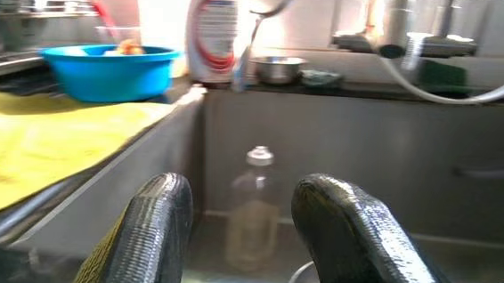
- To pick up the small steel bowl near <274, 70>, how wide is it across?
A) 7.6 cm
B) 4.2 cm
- B
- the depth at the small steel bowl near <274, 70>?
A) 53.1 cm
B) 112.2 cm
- A
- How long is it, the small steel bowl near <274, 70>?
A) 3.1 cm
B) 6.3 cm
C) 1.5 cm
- B
